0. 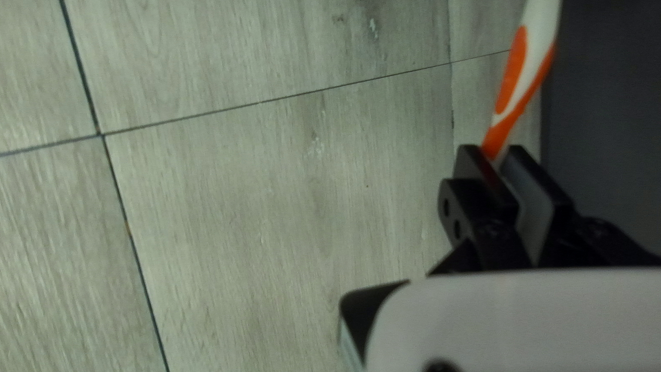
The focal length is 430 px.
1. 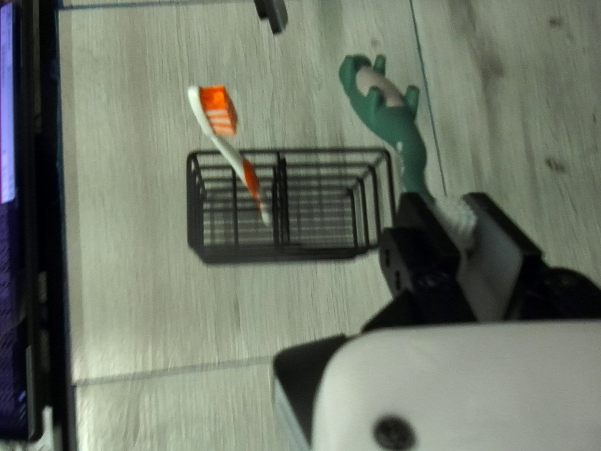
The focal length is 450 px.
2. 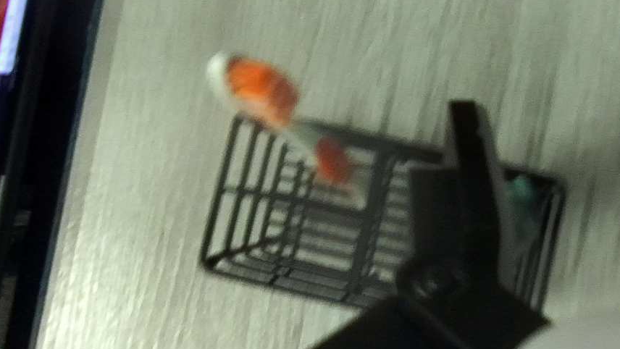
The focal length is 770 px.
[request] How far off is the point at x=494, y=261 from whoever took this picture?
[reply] 0.110 m
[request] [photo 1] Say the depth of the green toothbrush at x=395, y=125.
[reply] 0.203 m
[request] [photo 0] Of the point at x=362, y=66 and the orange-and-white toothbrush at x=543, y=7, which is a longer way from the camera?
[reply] the point at x=362, y=66
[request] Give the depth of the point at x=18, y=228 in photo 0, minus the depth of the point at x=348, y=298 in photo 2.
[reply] -0.132 m
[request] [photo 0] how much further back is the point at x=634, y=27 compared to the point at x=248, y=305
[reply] 0.159 m
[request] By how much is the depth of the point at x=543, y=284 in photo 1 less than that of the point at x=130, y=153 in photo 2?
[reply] 0.272 m
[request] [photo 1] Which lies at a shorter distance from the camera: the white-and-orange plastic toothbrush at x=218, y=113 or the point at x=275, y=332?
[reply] the white-and-orange plastic toothbrush at x=218, y=113
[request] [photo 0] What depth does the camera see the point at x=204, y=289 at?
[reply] 0.303 m
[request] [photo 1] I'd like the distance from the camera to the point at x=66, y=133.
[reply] 0.351 m
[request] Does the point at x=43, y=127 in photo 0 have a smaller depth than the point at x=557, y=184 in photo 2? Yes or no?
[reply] yes
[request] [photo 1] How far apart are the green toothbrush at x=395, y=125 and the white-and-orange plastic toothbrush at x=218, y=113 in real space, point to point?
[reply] 0.080 m
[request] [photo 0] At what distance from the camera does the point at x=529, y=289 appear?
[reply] 0.082 m
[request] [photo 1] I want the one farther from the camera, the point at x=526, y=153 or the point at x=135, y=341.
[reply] the point at x=526, y=153
